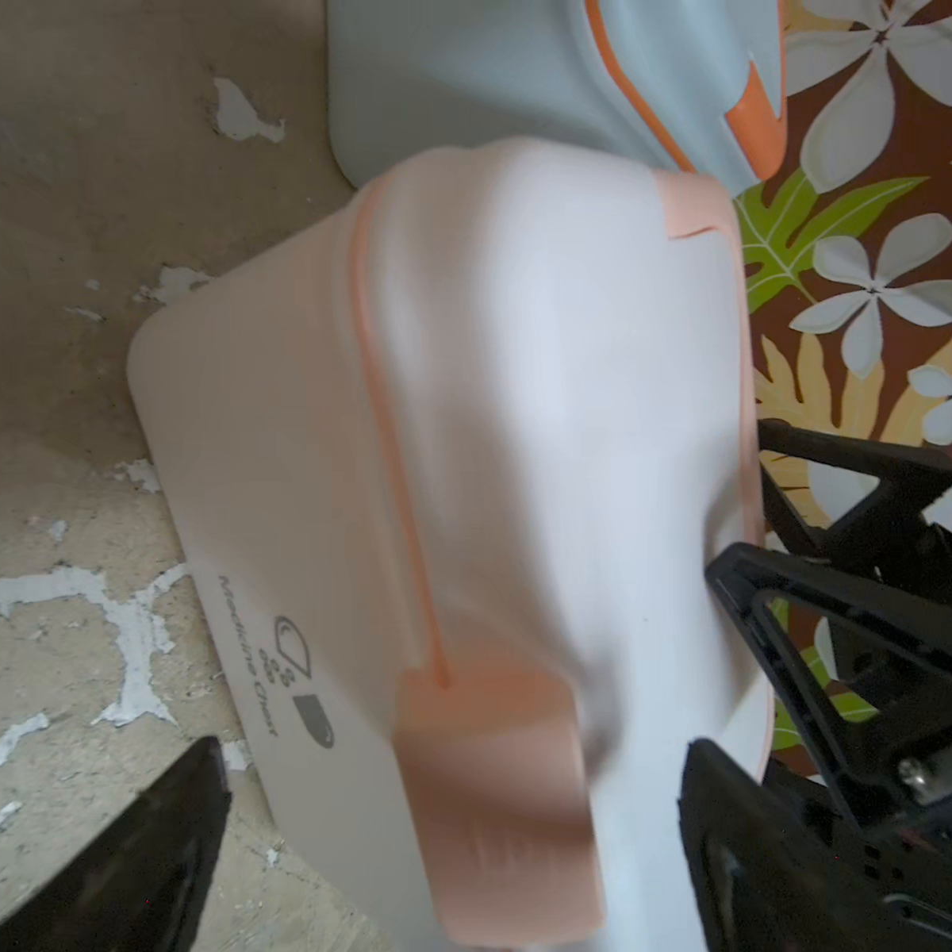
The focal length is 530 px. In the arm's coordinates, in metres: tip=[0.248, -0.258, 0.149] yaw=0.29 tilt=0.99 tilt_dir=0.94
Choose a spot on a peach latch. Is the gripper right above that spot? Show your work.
Peach latch: pixel (488, 792)
Spot straight below the gripper: (456, 772)
Offset right in the image: about 0.004 m
Offset up in the image: about -0.004 m
Image right, in the arm's axes = (cos(yaw), sin(yaw)) = (cos(0.29), sin(0.29)) = (0.958, 0.286)
Image up, in the arm's axes = (-sin(yaw), cos(yaw)) = (-0.286, 0.958)
Move = offset right * image right + offset up * image up = 0.004 * (0.958, 0.286) + (-0.004) * (-0.286, 0.958) = (0.005, -0.003) m
New position = tip + move = (0.248, -0.258) + (0.005, -0.003) = (0.253, -0.261) m
Distance to move = sqrt(0.005^2 + (-0.003)^2) = 0.006 m
Lined up (within 0.02 m)? 0.006 < 0.02, so yes
